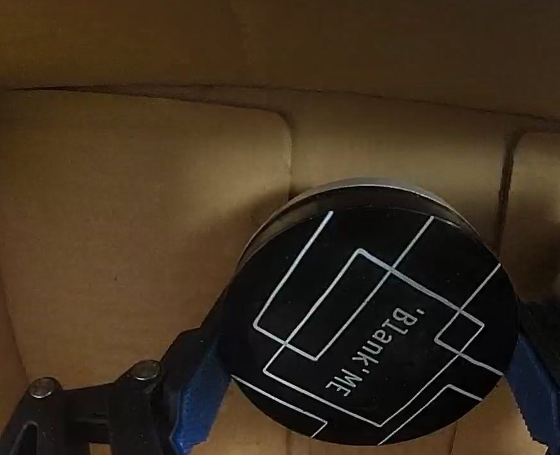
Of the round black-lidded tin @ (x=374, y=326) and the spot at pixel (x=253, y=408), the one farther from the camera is the spot at pixel (x=253, y=408).
